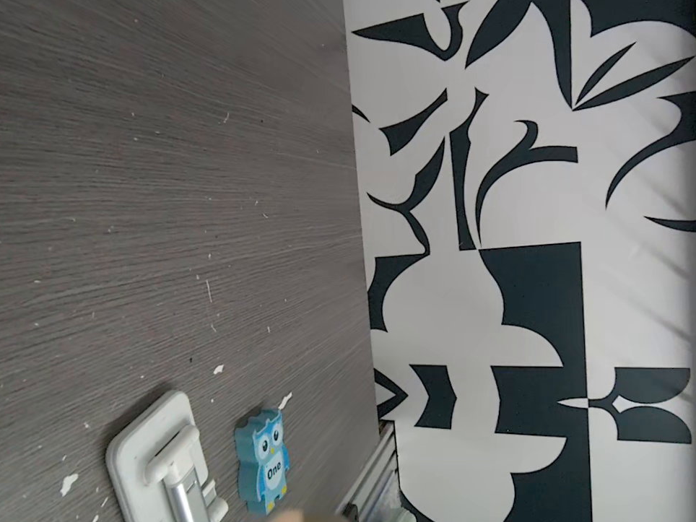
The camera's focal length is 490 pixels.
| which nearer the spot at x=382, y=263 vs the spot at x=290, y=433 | The spot at x=290, y=433. |
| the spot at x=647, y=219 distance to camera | 65.4 cm. |
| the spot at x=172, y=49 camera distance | 34.0 cm. |
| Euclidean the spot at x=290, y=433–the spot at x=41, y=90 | 34.5 cm. |
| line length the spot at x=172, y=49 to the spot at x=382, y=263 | 49.3 cm. |
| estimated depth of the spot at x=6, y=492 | 20.8 cm. |
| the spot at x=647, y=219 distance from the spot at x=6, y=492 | 71.8 cm. |
